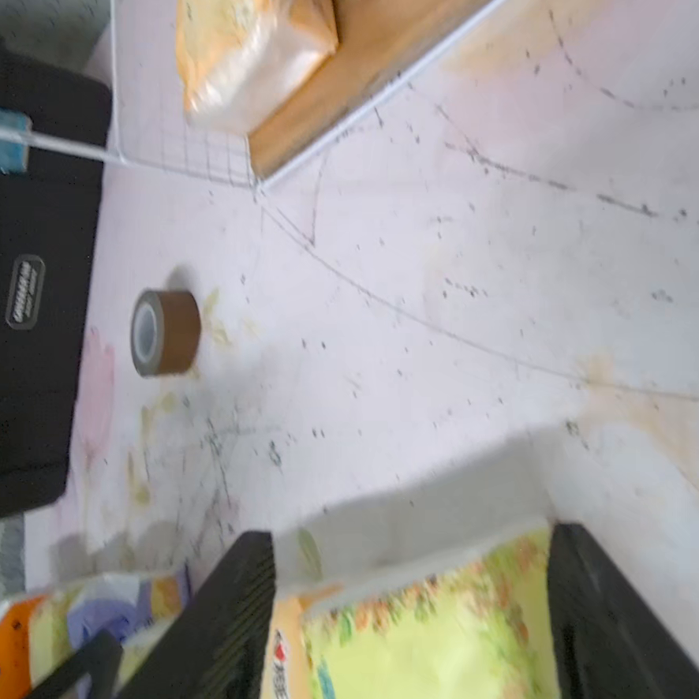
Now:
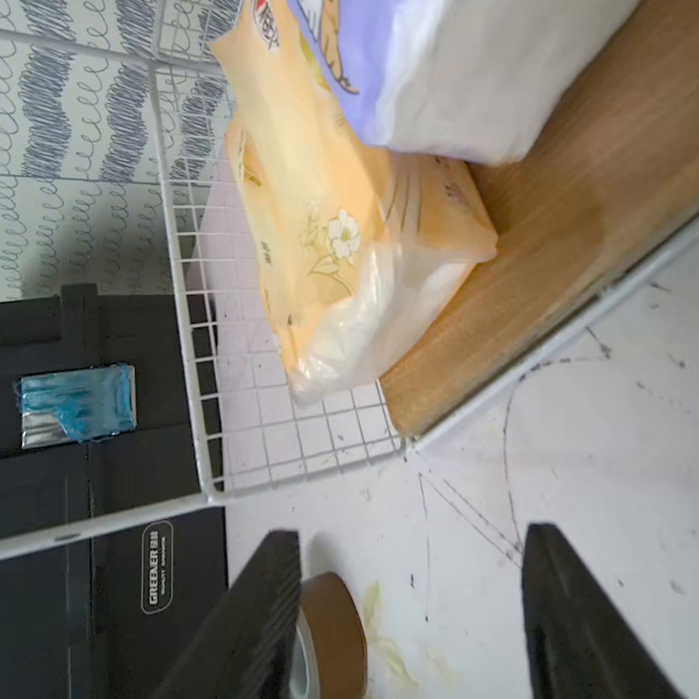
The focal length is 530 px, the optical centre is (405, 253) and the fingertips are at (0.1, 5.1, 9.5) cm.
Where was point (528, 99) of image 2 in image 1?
out of view
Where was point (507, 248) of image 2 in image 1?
[341, 50]
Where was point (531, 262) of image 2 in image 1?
[351, 60]
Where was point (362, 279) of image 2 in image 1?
[249, 36]
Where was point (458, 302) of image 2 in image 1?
[309, 83]
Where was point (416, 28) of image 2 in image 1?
out of view
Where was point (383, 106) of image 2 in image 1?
out of view
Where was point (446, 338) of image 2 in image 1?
[297, 107]
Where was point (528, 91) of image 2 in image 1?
out of view
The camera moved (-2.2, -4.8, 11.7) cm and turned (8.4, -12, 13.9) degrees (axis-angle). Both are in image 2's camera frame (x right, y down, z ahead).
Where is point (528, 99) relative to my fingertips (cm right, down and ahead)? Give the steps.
Same point in image 1: out of view, so can't triangulate
Depth by eye ~ 12.6 cm
Right of the camera ~ 2.9 cm
Down from the camera ~ -3.4 cm
Offset = (right, down, depth) - fingertips = (2.9, -3.4, 12.6) - (0.1, 5.1, 9.5) = (2.8, -8.5, 3.1) cm
Between the fingers? no
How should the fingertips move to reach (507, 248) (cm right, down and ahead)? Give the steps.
Same point in image 1: (341, 50)
Lens distortion: small, but non-square pixels can throw off triangulation
Depth by eye ~ 15.5 cm
Right of the camera = (x - centre x) * depth / focal length = (507 - 405) * 15.5 / 530 = 3.0 cm
Down from the camera = (y - centre y) * depth / focal length = (248 - 253) * 15.5 / 530 = -0.1 cm
Offset = (right, down, depth) - fingertips = (3.0, -0.1, 15.5) - (0.1, 5.1, 9.5) = (2.9, -5.2, 6.0) cm
Between the fingers? no
